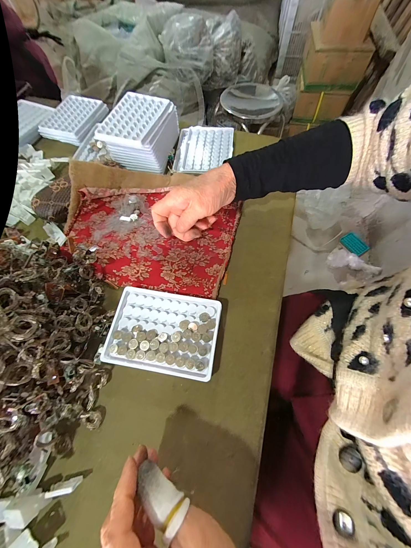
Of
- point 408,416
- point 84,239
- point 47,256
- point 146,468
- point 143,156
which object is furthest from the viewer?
point 143,156

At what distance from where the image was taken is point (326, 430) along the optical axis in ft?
0.817

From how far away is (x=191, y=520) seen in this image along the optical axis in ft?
0.487

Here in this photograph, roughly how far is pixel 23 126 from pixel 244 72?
4.306 feet

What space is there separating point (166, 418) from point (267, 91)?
129.5 cm

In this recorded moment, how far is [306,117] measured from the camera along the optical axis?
4.600 feet

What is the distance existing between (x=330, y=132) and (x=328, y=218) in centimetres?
98.2

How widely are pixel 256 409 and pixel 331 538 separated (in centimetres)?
15.7

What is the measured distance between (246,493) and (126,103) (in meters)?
0.582

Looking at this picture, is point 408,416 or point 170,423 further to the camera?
point 170,423

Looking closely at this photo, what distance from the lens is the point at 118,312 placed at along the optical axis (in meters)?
0.270

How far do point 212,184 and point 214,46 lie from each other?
140.1 cm

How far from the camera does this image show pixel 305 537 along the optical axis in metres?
0.246

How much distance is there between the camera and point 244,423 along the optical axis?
23.6cm

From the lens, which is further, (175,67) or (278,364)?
(175,67)

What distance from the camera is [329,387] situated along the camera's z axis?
265mm

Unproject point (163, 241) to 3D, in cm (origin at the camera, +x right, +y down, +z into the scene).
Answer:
(-6.6, -5.1, 32.7)

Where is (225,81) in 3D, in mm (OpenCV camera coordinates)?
(116, -1129, 1223)

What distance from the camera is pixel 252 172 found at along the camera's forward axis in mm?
277

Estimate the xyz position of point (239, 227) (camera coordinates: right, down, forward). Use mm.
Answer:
(56, -77, 349)

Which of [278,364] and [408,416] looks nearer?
[408,416]

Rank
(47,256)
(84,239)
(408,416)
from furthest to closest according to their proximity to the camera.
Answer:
1. (84,239)
2. (47,256)
3. (408,416)

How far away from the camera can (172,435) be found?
0.233 metres
